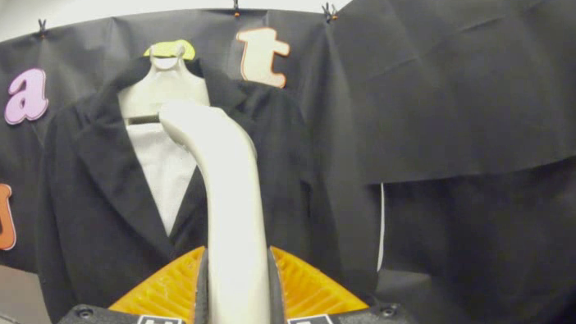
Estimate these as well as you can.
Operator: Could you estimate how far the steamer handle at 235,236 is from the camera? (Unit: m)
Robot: 0.119 m
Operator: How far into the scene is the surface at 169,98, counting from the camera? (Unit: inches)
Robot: 13.4 in
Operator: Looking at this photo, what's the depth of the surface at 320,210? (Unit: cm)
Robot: 37.0 cm
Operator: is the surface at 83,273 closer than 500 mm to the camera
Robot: yes
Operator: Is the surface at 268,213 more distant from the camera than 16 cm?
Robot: yes
